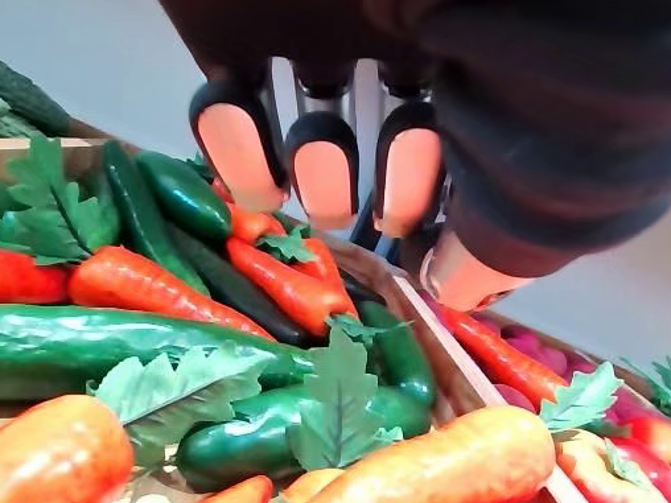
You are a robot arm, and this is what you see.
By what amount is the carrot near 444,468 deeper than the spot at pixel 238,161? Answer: 2.0 centimeters
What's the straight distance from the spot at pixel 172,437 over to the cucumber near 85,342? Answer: 5.3 centimeters
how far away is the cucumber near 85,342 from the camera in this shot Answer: 17.3 centimeters
